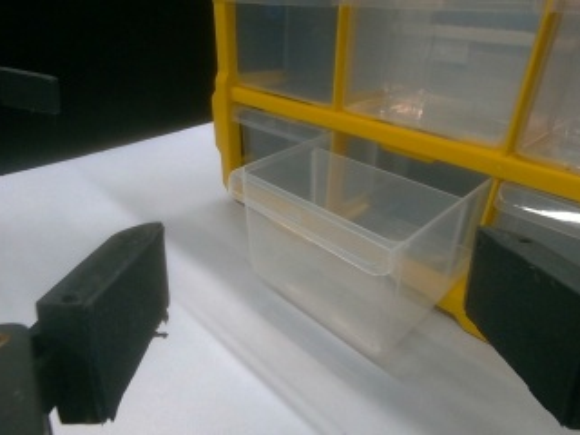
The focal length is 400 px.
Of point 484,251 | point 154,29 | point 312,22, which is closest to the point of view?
point 484,251

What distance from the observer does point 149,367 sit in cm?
23.9

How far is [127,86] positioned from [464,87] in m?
0.47

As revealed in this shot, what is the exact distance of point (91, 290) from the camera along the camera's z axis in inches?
2.52

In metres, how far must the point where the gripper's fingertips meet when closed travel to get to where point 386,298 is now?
0.10

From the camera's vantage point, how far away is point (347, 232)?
185 millimetres

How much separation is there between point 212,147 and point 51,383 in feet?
1.69

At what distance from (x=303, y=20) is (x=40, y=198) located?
335 mm

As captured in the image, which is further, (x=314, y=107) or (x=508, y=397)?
(x=314, y=107)

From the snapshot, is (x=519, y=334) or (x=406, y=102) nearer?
(x=519, y=334)

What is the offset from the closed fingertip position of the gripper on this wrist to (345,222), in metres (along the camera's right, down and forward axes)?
(0.020, -0.004, 0.073)

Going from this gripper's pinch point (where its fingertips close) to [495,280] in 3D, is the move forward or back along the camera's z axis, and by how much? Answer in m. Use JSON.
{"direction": "back", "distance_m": 0.025}

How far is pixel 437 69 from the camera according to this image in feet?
0.77

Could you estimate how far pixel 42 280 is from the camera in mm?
307

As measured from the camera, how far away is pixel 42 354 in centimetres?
6.1

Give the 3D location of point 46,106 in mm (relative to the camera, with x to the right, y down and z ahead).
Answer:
(-166, -76, 262)

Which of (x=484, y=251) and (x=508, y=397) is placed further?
(x=508, y=397)

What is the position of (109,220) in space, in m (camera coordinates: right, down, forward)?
(-0.179, 0.003, 0.385)

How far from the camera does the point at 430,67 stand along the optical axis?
0.778ft

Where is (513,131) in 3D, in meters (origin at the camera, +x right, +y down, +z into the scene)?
(0.120, -0.046, 0.213)

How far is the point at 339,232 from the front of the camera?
188 millimetres

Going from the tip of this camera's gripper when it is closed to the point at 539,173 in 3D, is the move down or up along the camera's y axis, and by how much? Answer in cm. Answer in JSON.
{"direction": "up", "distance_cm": 2.9}

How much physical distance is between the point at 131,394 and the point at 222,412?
55 millimetres

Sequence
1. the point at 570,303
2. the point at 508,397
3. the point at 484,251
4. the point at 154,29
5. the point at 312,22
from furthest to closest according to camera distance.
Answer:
the point at 154,29 → the point at 312,22 → the point at 508,397 → the point at 484,251 → the point at 570,303

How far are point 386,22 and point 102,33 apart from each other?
1.357ft

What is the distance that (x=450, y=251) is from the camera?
0.23 m

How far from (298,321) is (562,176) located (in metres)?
0.18
